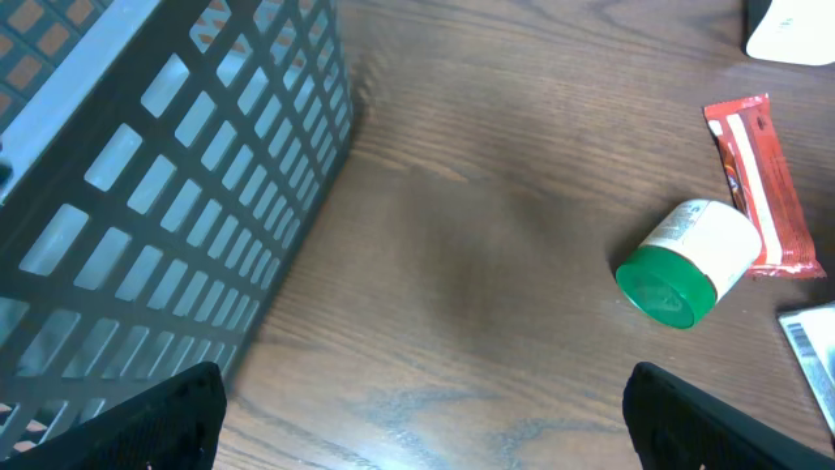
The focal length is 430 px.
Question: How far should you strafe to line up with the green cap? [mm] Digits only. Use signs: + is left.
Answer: -173

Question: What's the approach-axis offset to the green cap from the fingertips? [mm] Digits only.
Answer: 186

